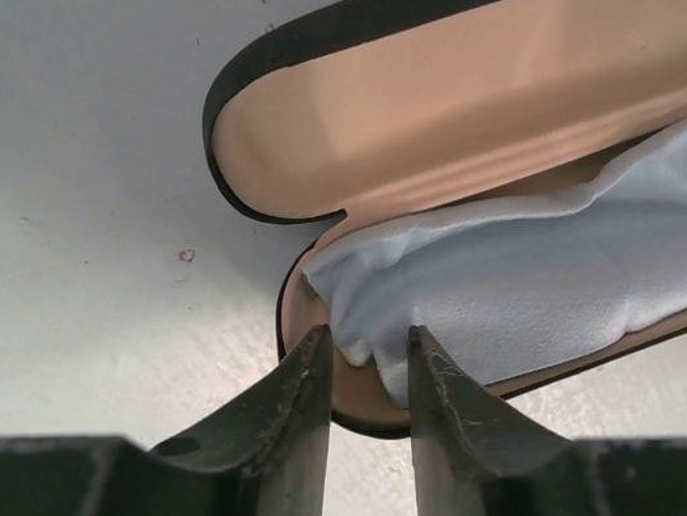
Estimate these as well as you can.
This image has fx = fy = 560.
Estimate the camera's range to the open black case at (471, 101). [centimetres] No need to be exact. 15 centimetres
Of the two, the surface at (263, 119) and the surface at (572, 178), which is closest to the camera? the surface at (263, 119)
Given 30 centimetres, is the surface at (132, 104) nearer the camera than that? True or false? true
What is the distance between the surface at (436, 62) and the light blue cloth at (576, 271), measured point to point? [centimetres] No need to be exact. 7 centimetres
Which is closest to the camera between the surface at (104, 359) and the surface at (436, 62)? the surface at (436, 62)
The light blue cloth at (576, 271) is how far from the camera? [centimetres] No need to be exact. 15 centimetres
